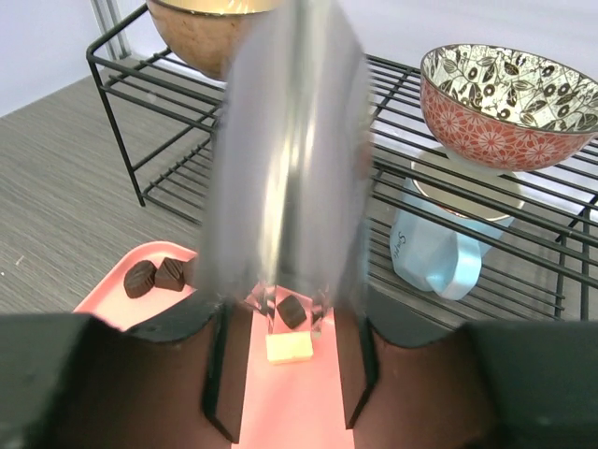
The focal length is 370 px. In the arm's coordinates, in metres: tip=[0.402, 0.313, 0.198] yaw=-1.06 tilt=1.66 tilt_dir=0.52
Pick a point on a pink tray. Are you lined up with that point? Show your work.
Pink tray: pixel (293, 399)
Spot straight below the gripper: (293, 268)
Error right in the picture ≈ 0.006 m
Error up in the picture ≈ 0.008 m (measured parallel to the ground, though from here the point appears below the landing spot)
Picture right, in the arm's axes = (cos(yaw), sin(yaw)) = (cos(-1.06), sin(-1.06)) = (0.489, -0.872)
Picture up, in the arm's axes = (-sin(yaw), cos(yaw)) = (0.872, 0.489)
Move = error right × picture right + error up × picture up = 0.006 × (0.489, -0.872) + 0.008 × (0.872, 0.489) = (0.010, -0.001) m
New position = tip + move = (0.402, 0.313) + (0.010, -0.001) = (0.412, 0.312) m
Distance to move = √(0.010² + (-0.001)²) = 0.010 m
Lined up (within 0.02 m)? 0.010 < 0.02, so yes
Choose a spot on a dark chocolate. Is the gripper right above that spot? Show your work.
Dark chocolate: pixel (140, 278)
Spot straight below the gripper: (293, 268)
Error right in the picture ≈ -0.134 m
Error up in the picture ≈ 0.103 m (measured parallel to the ground, though from here the point appears below the landing spot)
Picture right, in the arm's axes = (cos(yaw), sin(yaw)) = (cos(-1.06), sin(-1.06)) = (0.489, -0.872)
Picture up, in the arm's axes = (-sin(yaw), cos(yaw)) = (0.872, 0.489)
Move = error right × picture right + error up × picture up = -0.134 × (0.489, -0.872) + 0.103 × (0.872, 0.489) = (0.024, 0.167) m
New position = tip + move = (0.402, 0.313) + (0.024, 0.167) = (0.426, 0.480) m
Distance to move = √(0.024² + 0.167²) = 0.169 m
Lined up (within 0.02 m)? 0.169 ≥ 0.02, so no
